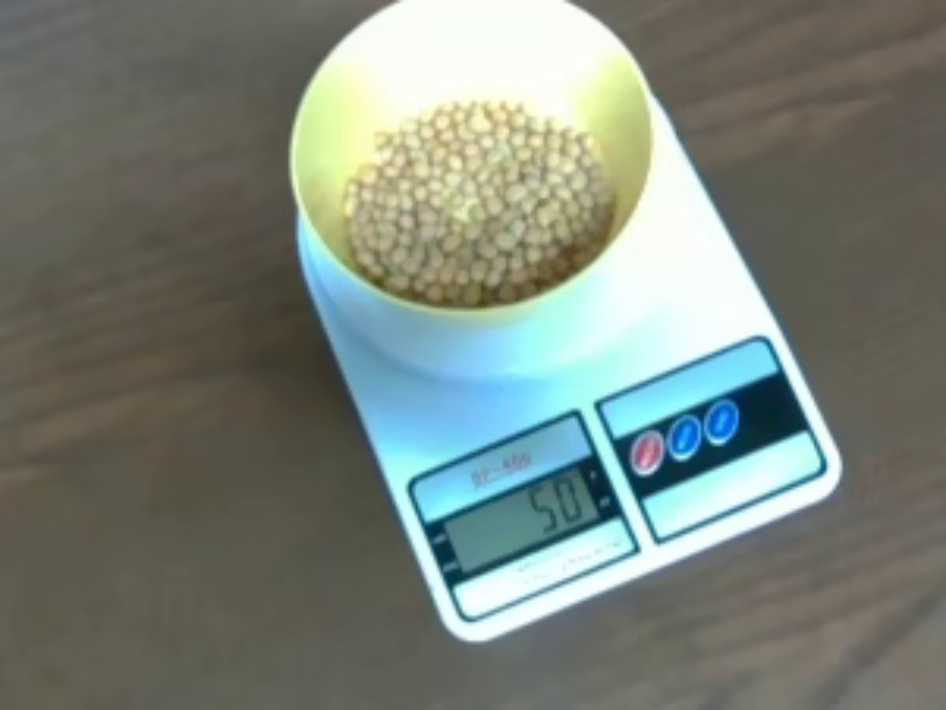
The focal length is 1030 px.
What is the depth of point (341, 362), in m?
0.377
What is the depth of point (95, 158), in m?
0.436
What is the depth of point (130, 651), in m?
0.379
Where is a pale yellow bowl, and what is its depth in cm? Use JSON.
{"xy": [469, 42], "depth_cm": 35.6}
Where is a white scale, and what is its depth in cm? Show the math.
Position in the image: (586, 469)
Edge pixels: (371, 443), (755, 284)
Span in pixels = √((755 - 371)² + (443 - 284)²) = 416 px
Physical span ≈ 15.1 cm
Depth = focal length · physical span / span in pixels = 1030 · 15.1 / 416 = 37.4 cm
